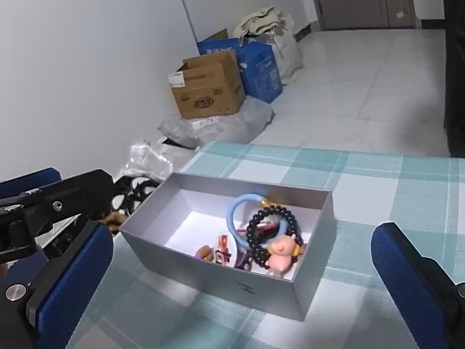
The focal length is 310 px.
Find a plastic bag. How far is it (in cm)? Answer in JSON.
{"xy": [242, 126], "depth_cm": 124.4}
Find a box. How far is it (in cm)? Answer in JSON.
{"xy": [183, 217], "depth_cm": 35.6}
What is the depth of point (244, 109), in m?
1.314
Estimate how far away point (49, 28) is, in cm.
87.7
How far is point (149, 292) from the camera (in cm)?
27.3
